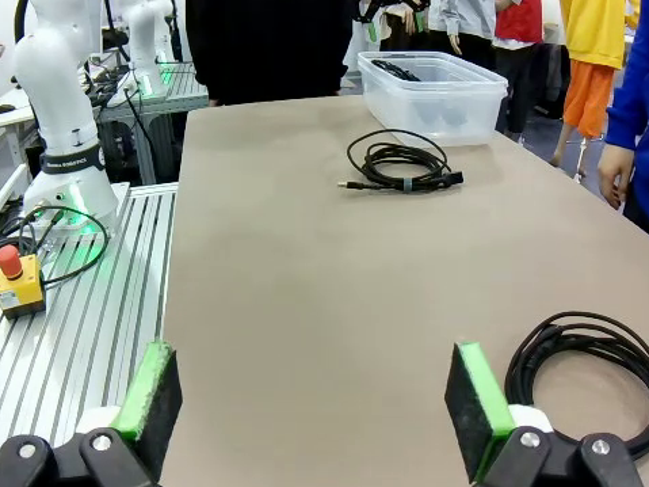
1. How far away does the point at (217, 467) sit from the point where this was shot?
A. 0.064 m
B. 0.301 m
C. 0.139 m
B.
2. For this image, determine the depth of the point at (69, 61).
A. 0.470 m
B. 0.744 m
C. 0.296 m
B.
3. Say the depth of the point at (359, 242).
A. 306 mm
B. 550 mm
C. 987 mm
B.
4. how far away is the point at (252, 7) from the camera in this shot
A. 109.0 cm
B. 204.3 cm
A.
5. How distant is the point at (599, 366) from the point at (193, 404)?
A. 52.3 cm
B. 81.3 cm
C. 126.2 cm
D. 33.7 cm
D.
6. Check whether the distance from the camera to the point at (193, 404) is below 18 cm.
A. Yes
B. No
B.
